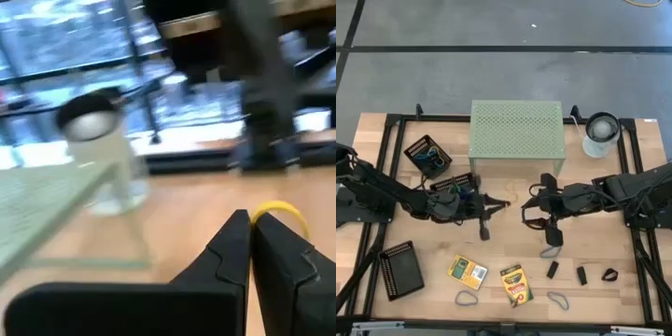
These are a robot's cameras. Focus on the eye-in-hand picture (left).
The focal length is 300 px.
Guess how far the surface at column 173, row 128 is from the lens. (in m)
2.73 metres

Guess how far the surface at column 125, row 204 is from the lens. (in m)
0.36 metres

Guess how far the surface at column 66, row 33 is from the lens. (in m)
3.34 metres

